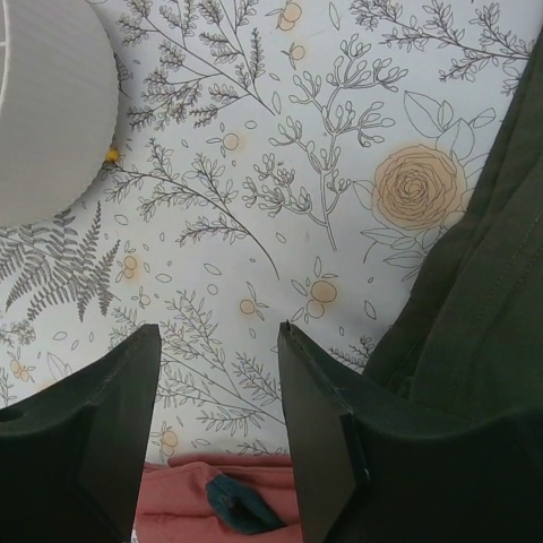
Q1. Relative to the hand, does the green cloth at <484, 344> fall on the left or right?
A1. right

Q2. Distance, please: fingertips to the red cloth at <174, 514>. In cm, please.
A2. 16.1

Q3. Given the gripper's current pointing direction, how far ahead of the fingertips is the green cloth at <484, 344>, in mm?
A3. 10

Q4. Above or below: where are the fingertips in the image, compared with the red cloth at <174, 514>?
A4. above

